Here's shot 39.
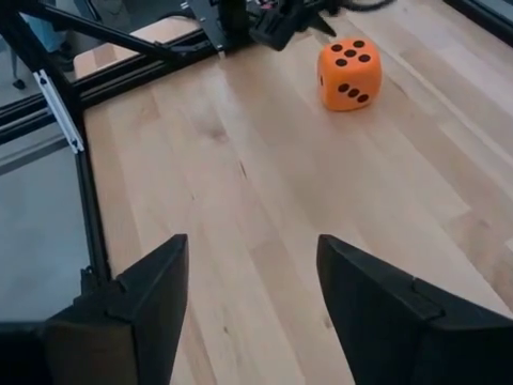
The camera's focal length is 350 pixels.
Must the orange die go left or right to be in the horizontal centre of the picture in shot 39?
left

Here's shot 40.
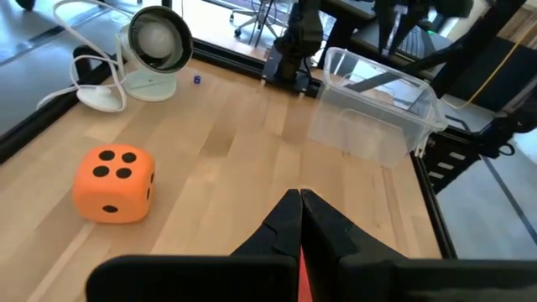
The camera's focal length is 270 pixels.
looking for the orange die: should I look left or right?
left

